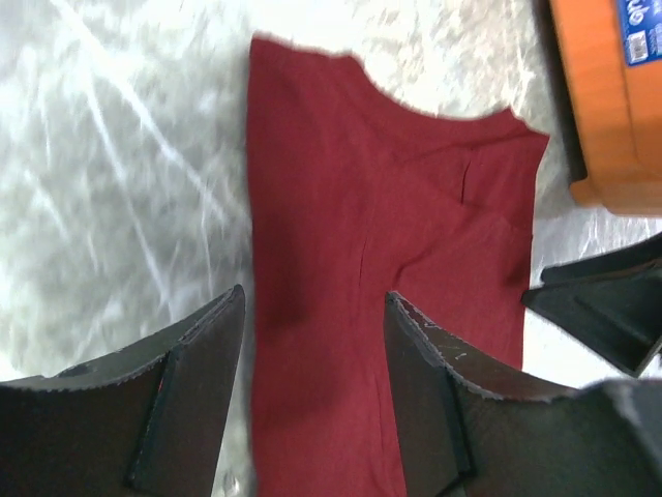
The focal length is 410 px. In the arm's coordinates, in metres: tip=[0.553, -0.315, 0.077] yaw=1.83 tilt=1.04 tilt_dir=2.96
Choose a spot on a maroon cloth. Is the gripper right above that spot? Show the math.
Maroon cloth: at (378, 197)
Going straight down, the gripper lands at: (252, 289)
Error right in the picture ≈ 0.076 m
Error up in the picture ≈ 0.050 m
Picture right, in the arm's axes = (cos(yaw), sin(yaw)) = (cos(1.83), sin(1.83)) = (-0.256, 0.967)
Picture up, in the arm's axes = (-sin(yaw), cos(yaw)) = (-0.967, -0.256)
Move = error right · picture right + error up · picture up = 0.076 · (-0.256, 0.967) + 0.050 · (-0.967, -0.256) = (-0.068, 0.061) m
New position = tip + move = (0.553, -0.315) + (-0.068, 0.061) = (0.485, -0.254) m
Distance to move = √((-0.068)² + 0.061²) = 0.091 m
Lined up (within 0.02 m)? 0.091 ≥ 0.02, so no
